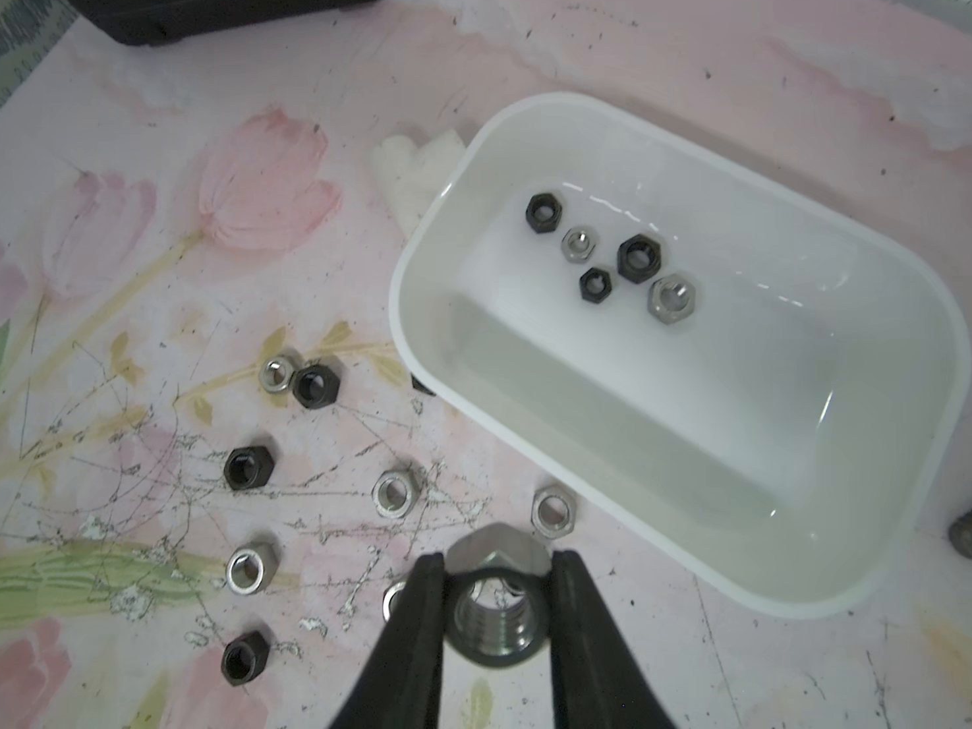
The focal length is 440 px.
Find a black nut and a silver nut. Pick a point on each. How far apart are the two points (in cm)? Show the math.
Black nut: pixel (641, 249), depth ~ 27.4 cm
Silver nut: pixel (672, 293), depth ~ 26.9 cm
Difference in the image plane ~ 3.1 cm
Depth difference = 27.4 - 26.9 = 0.5 cm
Total distance = sqrt(difference in the image plane**2 + depth difference**2) = sqrt(3.1**2 + 0.5**2) = 3.1 cm
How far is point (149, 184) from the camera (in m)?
0.334
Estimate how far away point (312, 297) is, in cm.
29.9
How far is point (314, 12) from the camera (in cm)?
35.4
